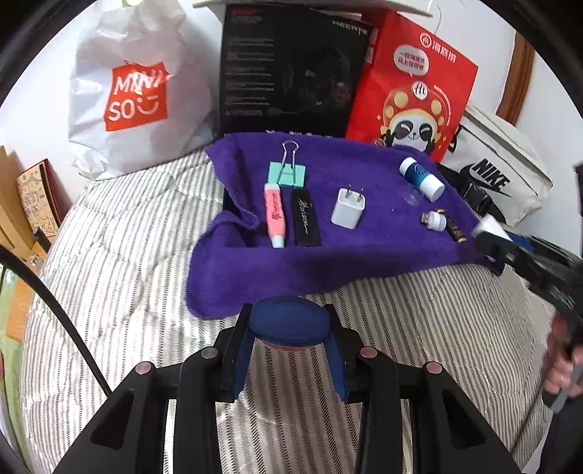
Operator: Does the purple towel or the brown tube sit farther from the camera?
Robot: The brown tube
Operator: Edge to edge, how wide is the white charger near [349, 208], in inches?
Robot: Approximately 1.1 in
Operator: What is the depth value of the white charger near [349, 208], in inches?
Robot: Approximately 8.1 in
